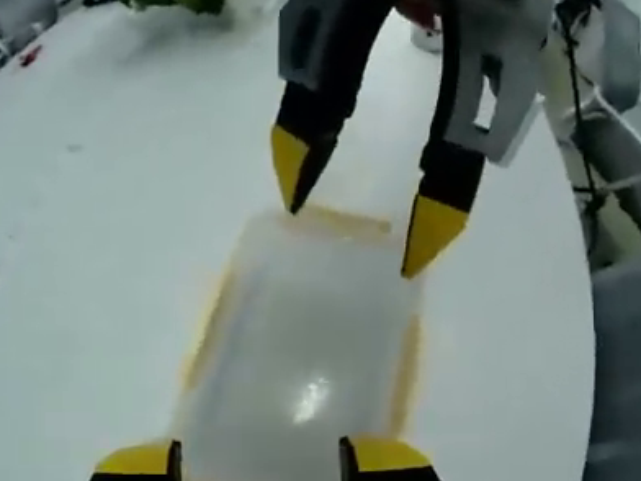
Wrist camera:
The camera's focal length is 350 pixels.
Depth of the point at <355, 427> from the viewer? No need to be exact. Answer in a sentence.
From where the picture was taken, the point at <355, 427> is about 21 centimeters away.
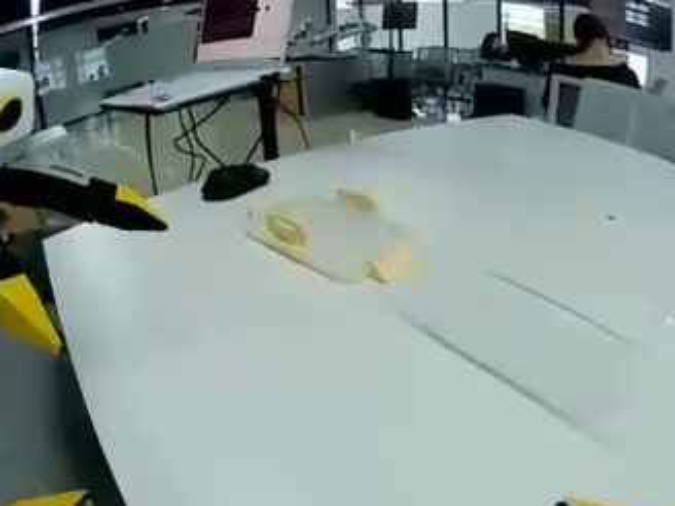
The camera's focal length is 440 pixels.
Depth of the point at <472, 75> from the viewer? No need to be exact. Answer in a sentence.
From where the picture was taken, the point at <472, 75> is about 450 centimeters away.
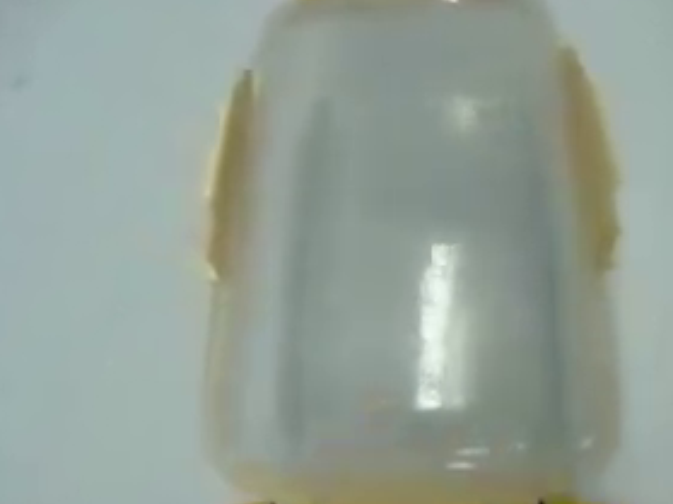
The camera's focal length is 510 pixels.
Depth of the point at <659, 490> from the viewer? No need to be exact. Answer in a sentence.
From where the picture was taken, the point at <659, 490> is about 15 centimeters away.
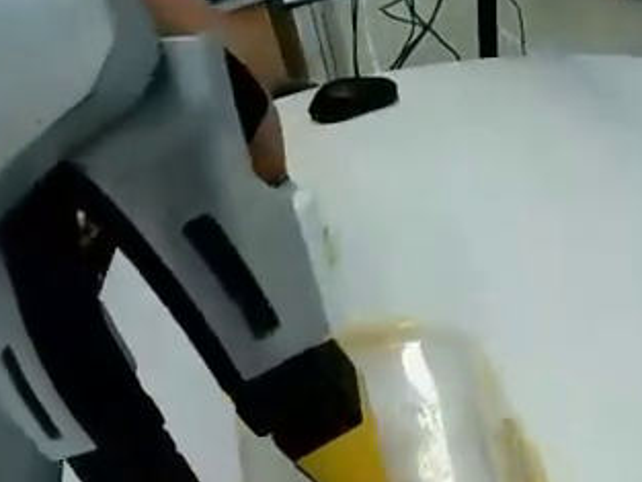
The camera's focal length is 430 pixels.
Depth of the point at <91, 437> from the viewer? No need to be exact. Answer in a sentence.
From where the picture was taken, the point at <91, 437> is about 9 centimeters away.
